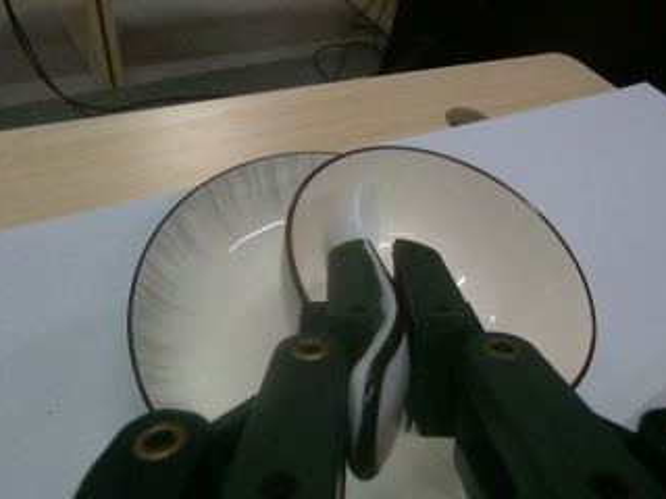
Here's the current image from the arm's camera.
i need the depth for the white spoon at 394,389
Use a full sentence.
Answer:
The range from the camera to the white spoon at 394,389 is 7.8 centimeters.
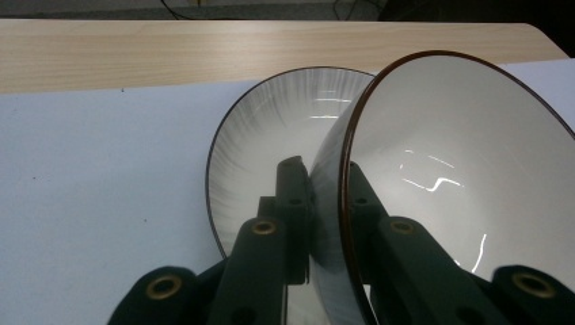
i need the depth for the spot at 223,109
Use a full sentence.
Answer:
The range from the camera to the spot at 223,109 is 20.7 centimeters.
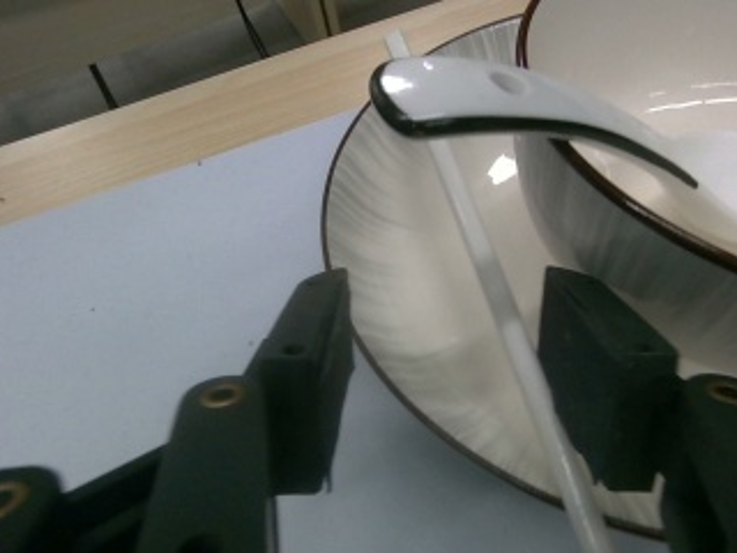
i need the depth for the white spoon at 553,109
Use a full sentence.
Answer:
The range from the camera to the white spoon at 553,109 is 7.9 centimeters.
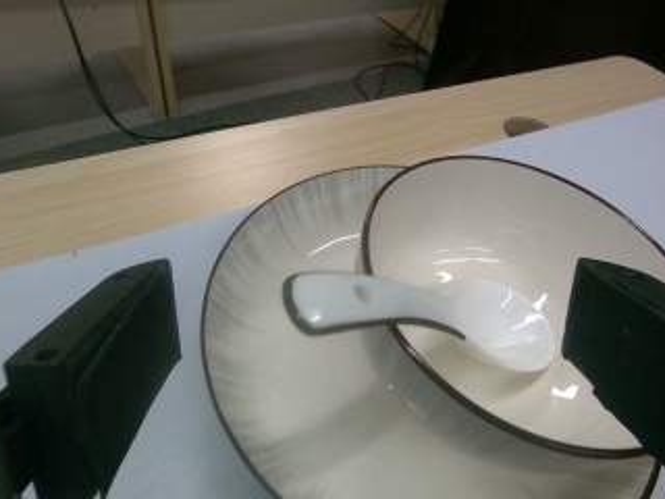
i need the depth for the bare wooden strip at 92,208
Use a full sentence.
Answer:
The range from the camera to the bare wooden strip at 92,208 is 26.6 centimeters.
